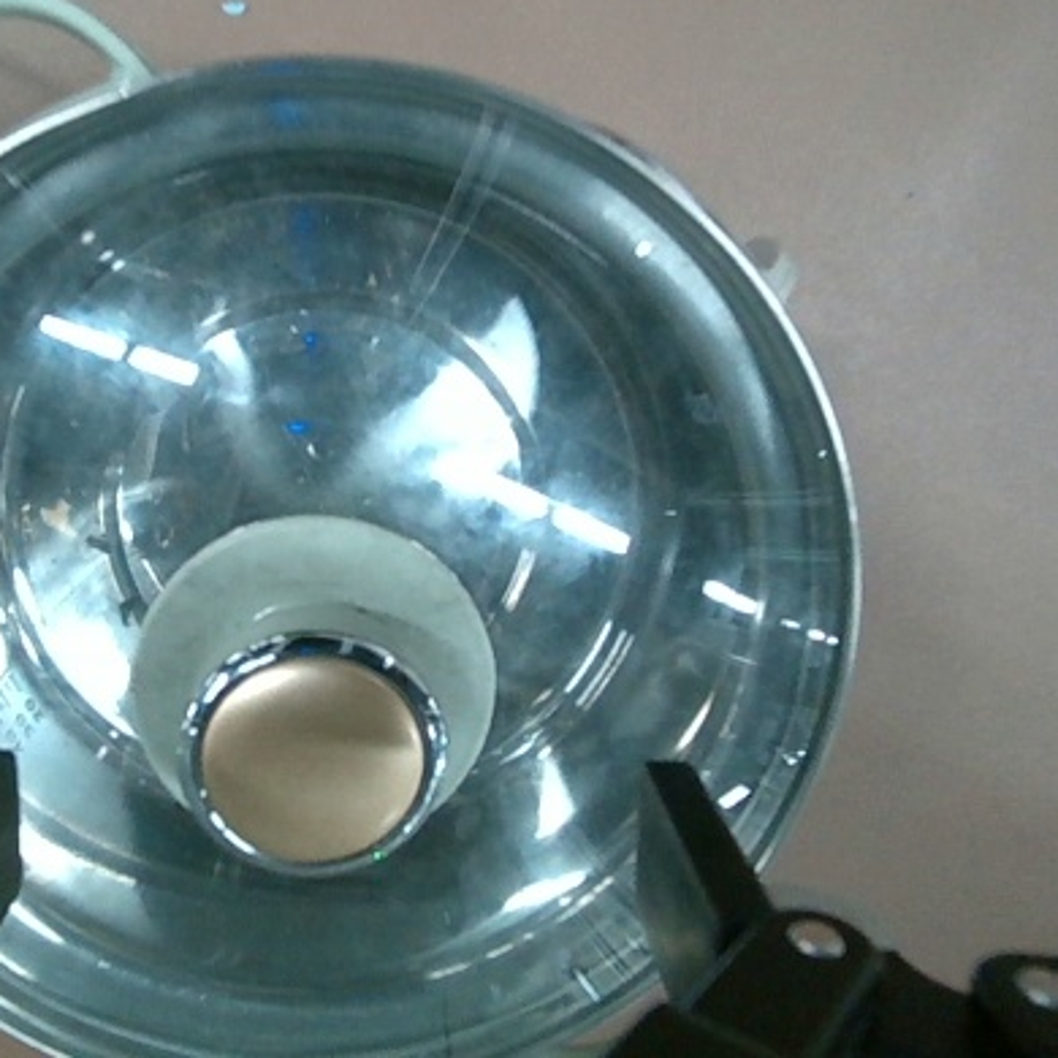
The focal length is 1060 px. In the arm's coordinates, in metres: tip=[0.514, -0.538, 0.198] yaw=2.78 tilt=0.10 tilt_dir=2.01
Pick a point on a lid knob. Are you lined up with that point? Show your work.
Lid knob: at (313, 752)
Spot straight below the gripper: (329, 791)
Gap right in the picture ≈ -0.002 m
Gap up in the picture ≈ 0.007 m
Picture right, in the arm's axes = (cos(yaw), sin(yaw)) = (cos(2.78), sin(2.78)) = (-0.935, 0.354)
Picture up, in the arm's axes = (-sin(yaw), cos(yaw)) = (-0.354, -0.935)
Move = gap right * picture right + gap up * picture up = -0.002 * (-0.935, 0.354) + 0.007 * (-0.354, -0.935) = (-0.001, -0.007) m
Target = tip + move = (0.514, -0.538) + (-0.001, -0.007) = (0.513, -0.545) m
Length of the move = sqrt((-0.001)^2 + (-0.007)^2) = 0.007 m
Lined up (within 0.02 m)? 0.007 < 0.02, so yes
